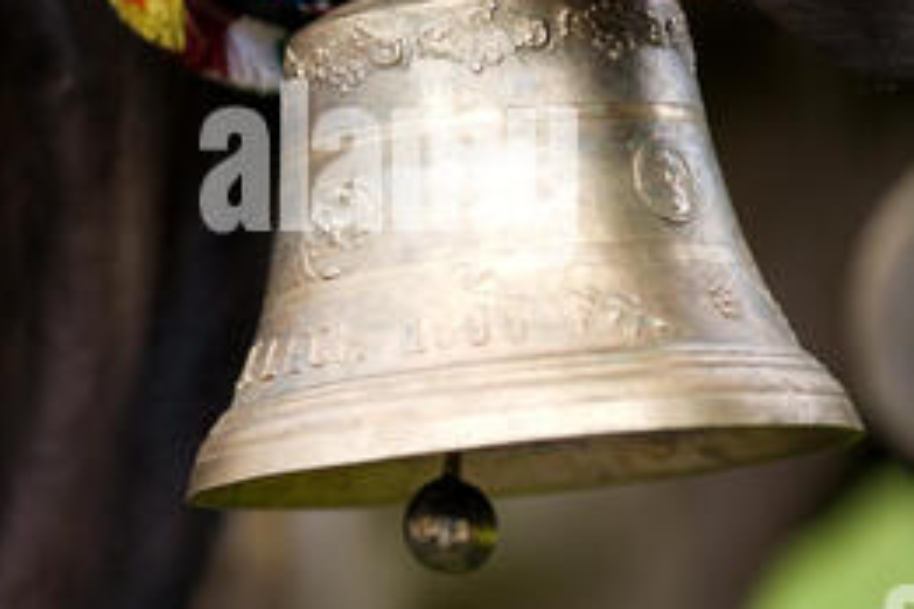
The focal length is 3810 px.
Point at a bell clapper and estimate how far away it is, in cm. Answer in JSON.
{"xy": [449, 523], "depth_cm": 107.1}
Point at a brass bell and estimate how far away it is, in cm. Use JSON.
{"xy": [509, 260], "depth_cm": 103.2}
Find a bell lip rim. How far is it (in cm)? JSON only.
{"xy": [548, 425], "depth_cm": 99.2}
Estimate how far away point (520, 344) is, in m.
1.012
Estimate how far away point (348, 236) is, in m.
1.063
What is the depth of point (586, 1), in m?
1.054
